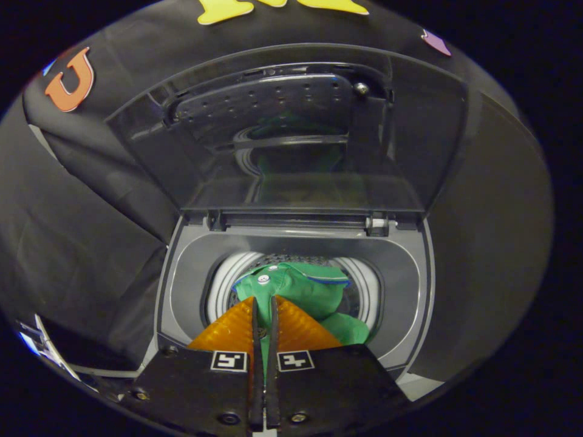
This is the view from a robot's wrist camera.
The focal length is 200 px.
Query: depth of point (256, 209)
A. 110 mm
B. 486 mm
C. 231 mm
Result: C. 231 mm
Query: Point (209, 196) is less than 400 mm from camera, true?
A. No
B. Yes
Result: B. Yes
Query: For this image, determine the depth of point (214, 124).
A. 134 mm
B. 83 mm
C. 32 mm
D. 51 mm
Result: A. 134 mm
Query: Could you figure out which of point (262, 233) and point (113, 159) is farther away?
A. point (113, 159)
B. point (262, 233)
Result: A. point (113, 159)
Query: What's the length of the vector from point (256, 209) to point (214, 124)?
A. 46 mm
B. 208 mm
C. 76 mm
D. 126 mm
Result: D. 126 mm
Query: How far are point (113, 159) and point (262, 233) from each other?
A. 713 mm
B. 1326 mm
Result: A. 713 mm
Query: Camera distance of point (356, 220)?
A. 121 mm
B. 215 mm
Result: B. 215 mm
